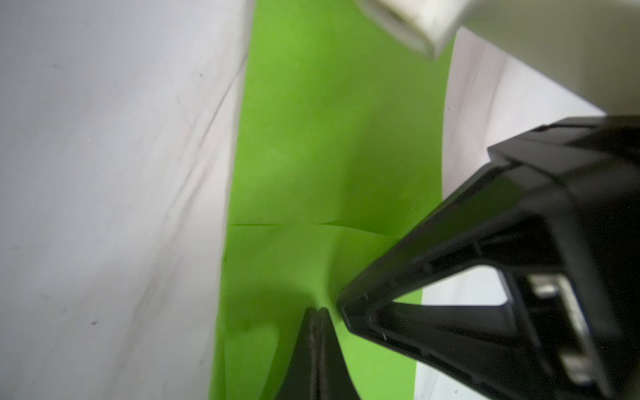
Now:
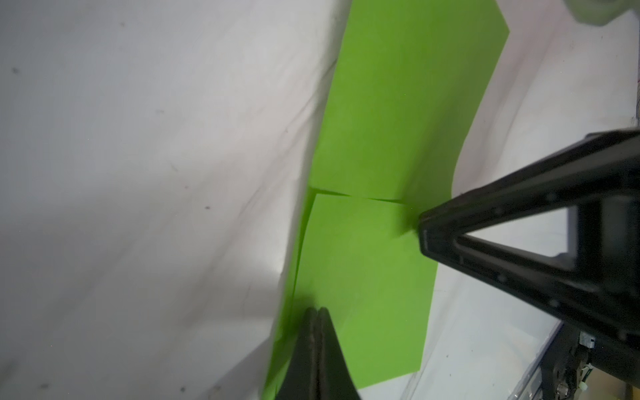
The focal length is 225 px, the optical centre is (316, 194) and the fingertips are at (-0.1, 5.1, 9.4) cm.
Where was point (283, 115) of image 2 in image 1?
[159, 201]
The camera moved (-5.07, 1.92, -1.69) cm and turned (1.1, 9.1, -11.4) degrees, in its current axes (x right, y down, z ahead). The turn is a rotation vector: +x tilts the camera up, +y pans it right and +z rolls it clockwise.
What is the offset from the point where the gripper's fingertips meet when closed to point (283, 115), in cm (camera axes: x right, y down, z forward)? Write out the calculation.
Match in image 1: (159, 201)
Lens distortion: small
Corrected for the turn = (159, 201) rotated by (-1.1, -9.1, 11.4) degrees = (101, 167)
Parallax in x = 101 - 283 = -182 px
Pixels from centre = 101 - 316 = -215 px
Depth = (focal length · move right - pixels from centre · move ahead) / parallax = (225 · (-5.07) - (-215) · (-1.69)) / (-182) = (-1140.75 - 363.35) / (-182) = -1504.1 / (-182) = 8.3 cm
Right of the camera ≈ -1.2 cm
Down from the camera ≈ -2.7 cm
From the fingertips = (right, down, depth) - fingertips = (-1.2, -2.7, 8.3) - (-0.1, 5.1, 9.4) = (-1.1, -7.8, -1.1) cm
If I closed now, would that point be between the fingertips? no
